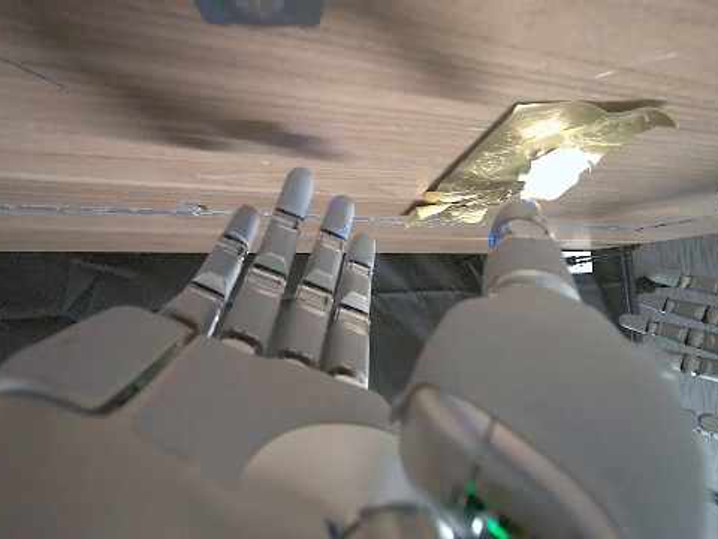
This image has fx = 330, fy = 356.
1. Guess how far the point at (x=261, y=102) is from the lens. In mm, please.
144
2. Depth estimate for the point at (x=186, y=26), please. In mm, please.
101
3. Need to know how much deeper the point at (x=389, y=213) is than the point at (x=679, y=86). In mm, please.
187
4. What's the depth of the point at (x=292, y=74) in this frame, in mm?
128
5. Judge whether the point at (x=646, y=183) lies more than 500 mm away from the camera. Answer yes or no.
no
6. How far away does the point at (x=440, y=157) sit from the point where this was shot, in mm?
220
